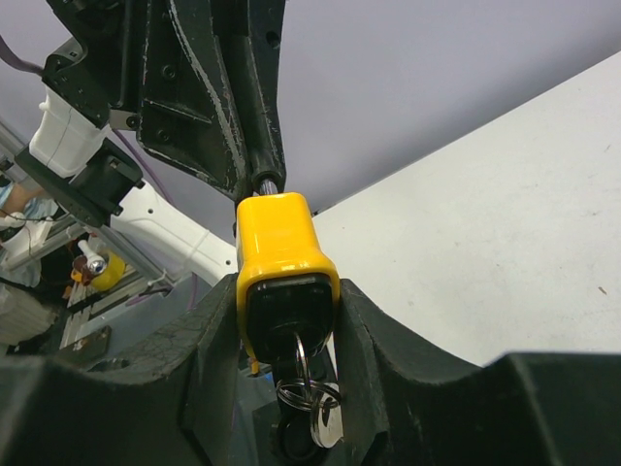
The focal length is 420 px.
[request] depth from camera for the surface at (270, 198)
1: 13.6cm 2: 7.9cm
[reply] 1
[request] Depth of the surface at (271, 349) from the viewer?
1: 22.3cm 2: 6.8cm 3: 12.3cm 4: 3.8cm
[reply] 3
[request] between the surface at (462, 316) and the surface at (204, 153) which is further from camera
1: the surface at (462, 316) 2: the surface at (204, 153)
[reply] 1
[request] Estimate how far from the lens the surface at (198, 319) is.
1: 18.7cm 2: 9.9cm
[reply] 2
